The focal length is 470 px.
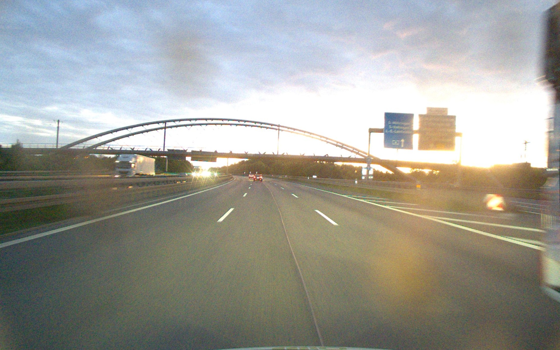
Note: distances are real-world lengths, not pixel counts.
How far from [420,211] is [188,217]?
10274mm

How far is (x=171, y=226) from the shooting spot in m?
13.9

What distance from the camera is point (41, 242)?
34.1 ft

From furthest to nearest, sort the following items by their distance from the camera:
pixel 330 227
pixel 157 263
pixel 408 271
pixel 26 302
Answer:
pixel 330 227
pixel 157 263
pixel 408 271
pixel 26 302

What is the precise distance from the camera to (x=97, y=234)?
1180 cm

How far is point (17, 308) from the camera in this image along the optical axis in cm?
535

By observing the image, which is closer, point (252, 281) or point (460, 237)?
point (252, 281)

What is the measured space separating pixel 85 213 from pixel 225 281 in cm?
1168

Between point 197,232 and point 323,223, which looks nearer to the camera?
point 197,232

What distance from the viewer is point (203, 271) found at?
24.5ft

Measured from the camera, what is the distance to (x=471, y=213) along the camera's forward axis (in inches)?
766

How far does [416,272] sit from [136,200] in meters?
21.2

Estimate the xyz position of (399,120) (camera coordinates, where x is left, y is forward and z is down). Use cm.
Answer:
(-1558, 6395, -677)

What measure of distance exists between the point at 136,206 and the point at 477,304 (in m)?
18.3

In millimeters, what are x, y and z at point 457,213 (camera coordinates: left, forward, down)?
(-7174, 19551, 1625)

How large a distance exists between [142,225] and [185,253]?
535cm

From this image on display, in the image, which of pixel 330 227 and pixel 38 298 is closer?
pixel 38 298

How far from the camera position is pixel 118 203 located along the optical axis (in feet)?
73.2

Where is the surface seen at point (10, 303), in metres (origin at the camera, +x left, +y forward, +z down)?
(3.23, 5.54, 1.47)

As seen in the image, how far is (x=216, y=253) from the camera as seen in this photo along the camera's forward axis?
9290 mm

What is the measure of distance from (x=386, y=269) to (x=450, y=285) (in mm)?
1264

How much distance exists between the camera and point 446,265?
8170 millimetres

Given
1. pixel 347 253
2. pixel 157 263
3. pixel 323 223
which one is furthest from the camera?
pixel 323 223
